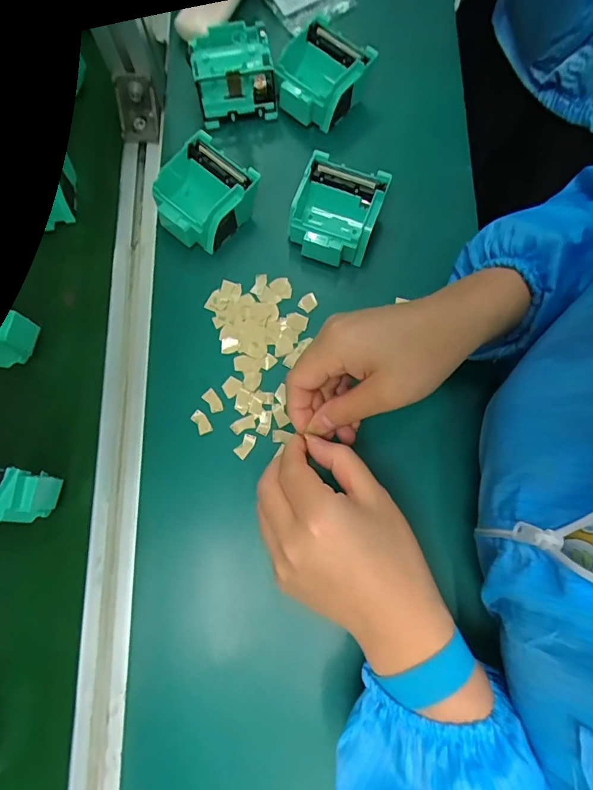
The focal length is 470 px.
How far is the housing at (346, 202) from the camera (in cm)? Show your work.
Opposite edges: (349, 168), (316, 261)
True span ≈ 8.6 cm
Span in the image = √((349 - 316)² + (261 - 168)²) = 99 px
Depth = focal length × true span / span in the image = 470 × 8.6 / 99 = 40.8 cm
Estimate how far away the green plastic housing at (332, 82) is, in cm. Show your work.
Opposite edges: (344, 37), (294, 119)
True span ≈ 8.9 cm
Span in the image = √((344 - 294)² + (119 - 37)²) = 96 px
Depth = focal length × true span / span in the image = 470 × 8.9 / 96 = 43.6 cm
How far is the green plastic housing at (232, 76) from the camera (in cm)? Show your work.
Opposite edges: (224, 23), (240, 118)
True span ≈ 8.9 cm
Span in the image = √((240 - 224)² + (118 - 23)²) = 96 px
Depth = focal length × true span / span in the image = 470 × 8.9 / 96 = 43.6 cm
